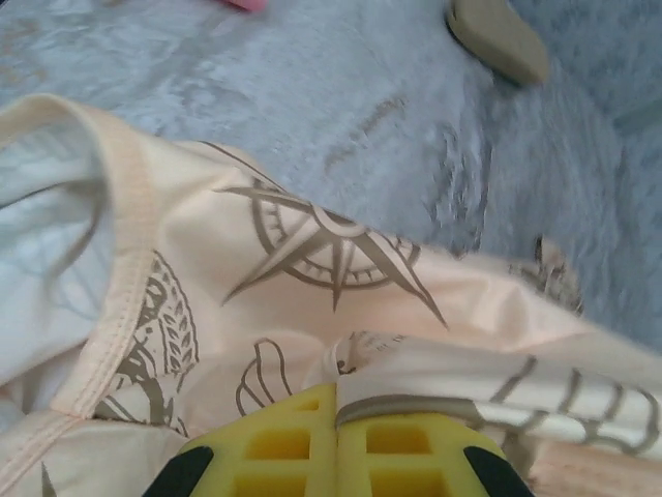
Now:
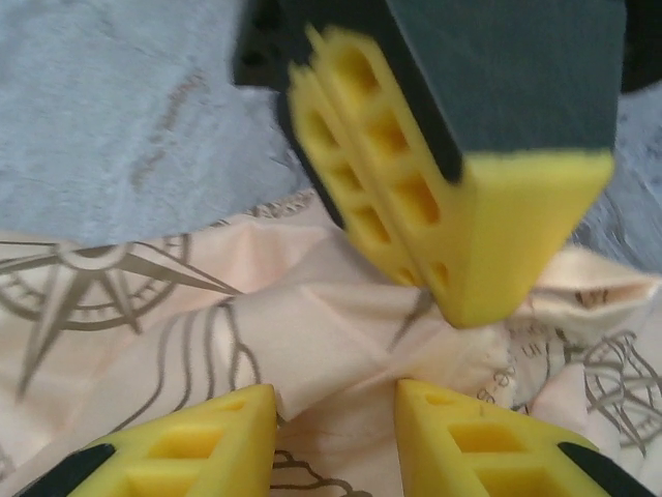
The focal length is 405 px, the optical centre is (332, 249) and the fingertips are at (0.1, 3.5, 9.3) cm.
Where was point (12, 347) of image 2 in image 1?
[240, 263]
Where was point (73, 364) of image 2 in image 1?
[267, 301]
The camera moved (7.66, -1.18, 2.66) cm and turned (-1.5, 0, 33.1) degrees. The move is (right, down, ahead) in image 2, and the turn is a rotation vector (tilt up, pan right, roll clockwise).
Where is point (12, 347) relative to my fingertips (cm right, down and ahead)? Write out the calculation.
In image 1: (240, 263)
Lens distortion: small
Corrected for the turn = (240, 263) rotated by (1.5, 0, -33.1) degrees = (260, 301)
Disparity in x = 260 - 12 = 248 px
Pixels from centre = 260 - 332 = -72 px
Depth = (focal length * move right - pixels from centre * move ahead) / disparity = (405 * 7.66 - (-72) * 2.66) / 248 = (3102.3 - (-191.52)) / 248 = 3293.82 / 248 = 13.3 cm
Right of the camera = (x - centre x) * depth / focal length = (12 - 332) * 13.3 / 405 = -10.5 cm
Down from the camera = (y - centre y) * depth / focal length = (347 - 249) * 13.3 / 405 = 3.2 cm
Offset = (right, down, depth) - fingertips = (-10.5, 3.2, 13.3) - (0.1, 3.5, 9.3) = (-10.6, -0.3, 4.0) cm
Between the fingers? no
